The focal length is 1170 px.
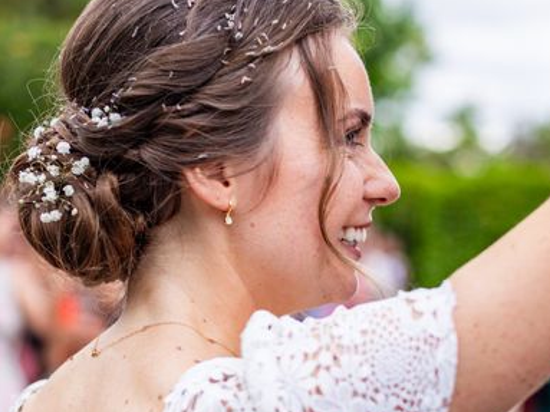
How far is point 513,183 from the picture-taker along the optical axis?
18832 millimetres

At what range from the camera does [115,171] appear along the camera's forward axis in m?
1.66

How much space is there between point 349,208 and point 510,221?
17.5 meters

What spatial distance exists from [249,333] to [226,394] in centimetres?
7

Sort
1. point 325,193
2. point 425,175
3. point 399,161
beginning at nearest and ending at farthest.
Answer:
point 325,193 < point 425,175 < point 399,161

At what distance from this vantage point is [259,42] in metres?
1.55

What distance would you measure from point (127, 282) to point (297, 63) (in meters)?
0.41

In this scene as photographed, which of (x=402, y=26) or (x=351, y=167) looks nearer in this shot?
(x=351, y=167)

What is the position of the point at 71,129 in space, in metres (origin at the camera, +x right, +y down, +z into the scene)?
(-0.30, -0.11, 1.71)

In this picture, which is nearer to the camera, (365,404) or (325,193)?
(365,404)

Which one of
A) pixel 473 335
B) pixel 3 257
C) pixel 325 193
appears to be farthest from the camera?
pixel 3 257

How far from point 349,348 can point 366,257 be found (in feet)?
46.0

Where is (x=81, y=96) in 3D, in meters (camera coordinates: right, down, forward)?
(-0.28, -0.16, 1.71)

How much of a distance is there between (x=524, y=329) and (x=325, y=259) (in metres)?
0.42

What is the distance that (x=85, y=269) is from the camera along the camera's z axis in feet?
5.66

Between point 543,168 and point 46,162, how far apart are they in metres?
19.1

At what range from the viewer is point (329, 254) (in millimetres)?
1569

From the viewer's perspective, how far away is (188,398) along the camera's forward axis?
137 cm

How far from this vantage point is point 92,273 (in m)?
1.73

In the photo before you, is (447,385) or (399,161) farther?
(399,161)

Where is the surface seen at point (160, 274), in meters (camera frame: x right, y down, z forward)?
(-0.16, 0.10, 1.62)

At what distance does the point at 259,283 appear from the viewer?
160 centimetres

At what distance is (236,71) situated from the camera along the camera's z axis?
1539mm
